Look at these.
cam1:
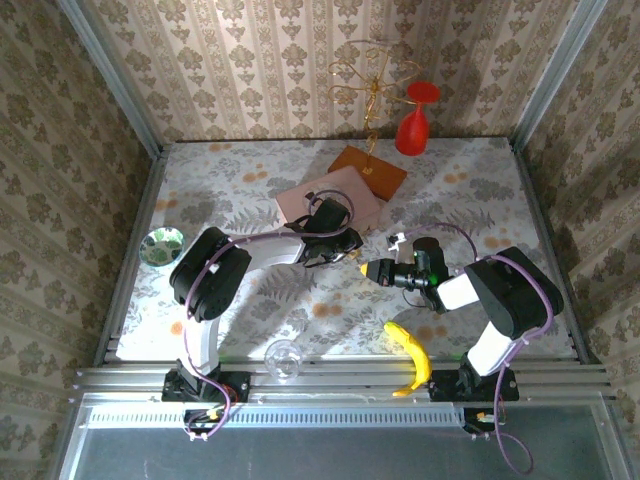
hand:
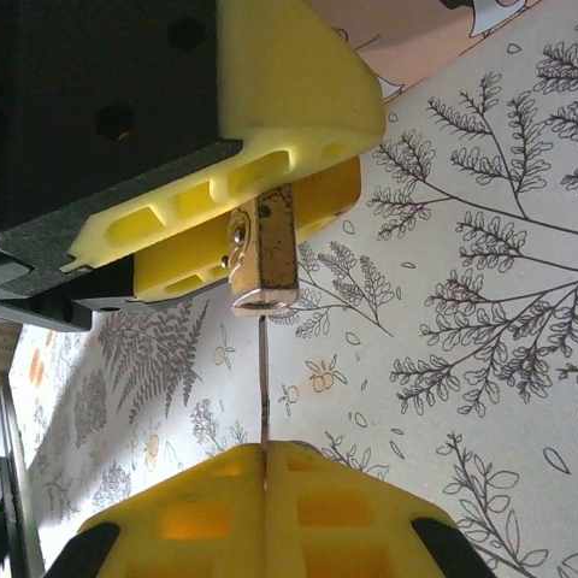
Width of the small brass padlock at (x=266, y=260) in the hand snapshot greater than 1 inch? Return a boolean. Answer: false
